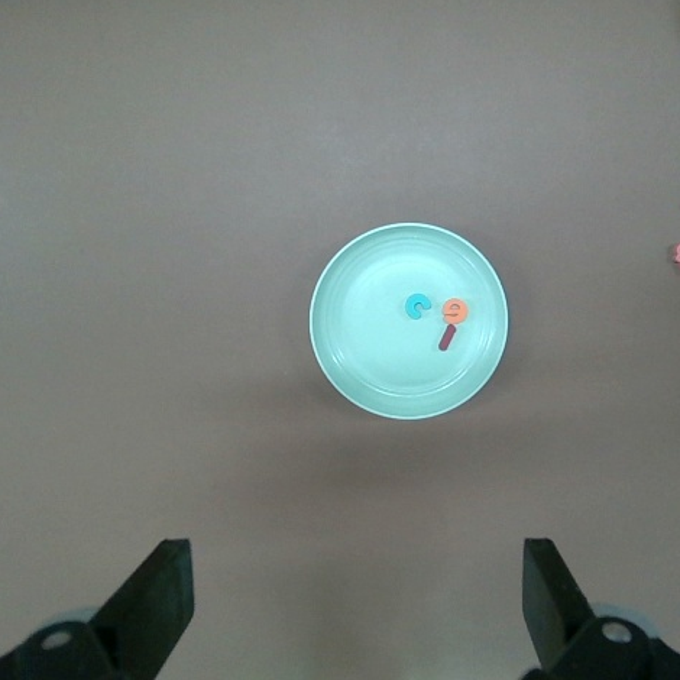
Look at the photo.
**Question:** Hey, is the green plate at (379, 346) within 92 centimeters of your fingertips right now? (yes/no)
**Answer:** Yes.

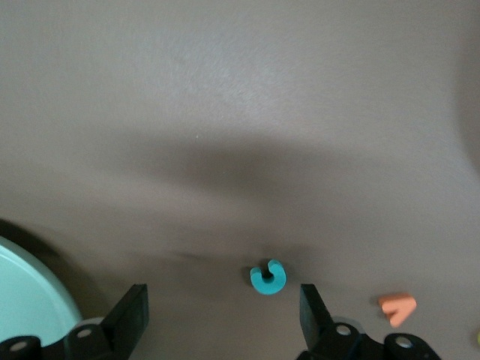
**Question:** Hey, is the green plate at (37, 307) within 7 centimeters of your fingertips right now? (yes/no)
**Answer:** No.

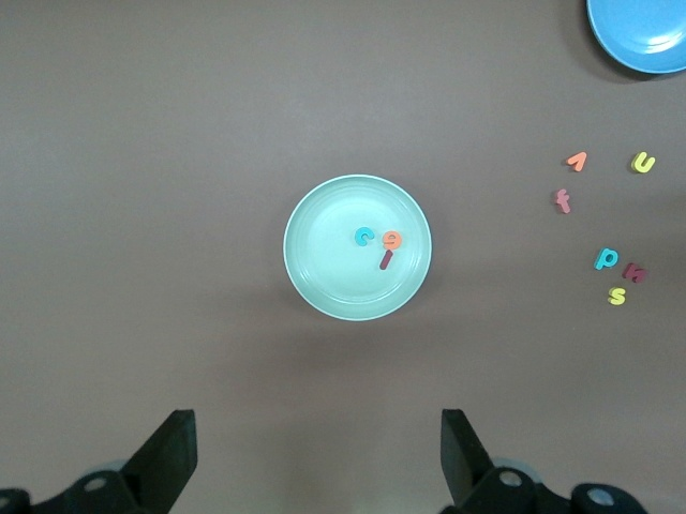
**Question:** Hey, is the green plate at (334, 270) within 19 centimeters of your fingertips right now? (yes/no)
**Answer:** No.

